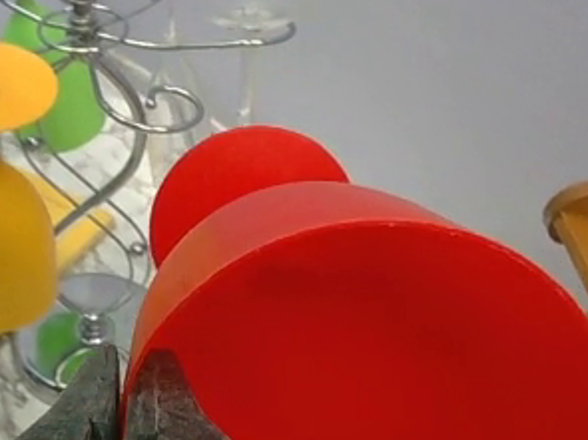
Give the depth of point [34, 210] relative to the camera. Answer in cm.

45.8cm

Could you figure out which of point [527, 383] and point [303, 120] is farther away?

point [303, 120]

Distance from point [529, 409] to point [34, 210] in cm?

36.3cm

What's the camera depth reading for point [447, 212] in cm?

76.3cm

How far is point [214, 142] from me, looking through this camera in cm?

27.3cm

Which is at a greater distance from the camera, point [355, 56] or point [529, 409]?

point [355, 56]

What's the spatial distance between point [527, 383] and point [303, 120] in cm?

70.8cm

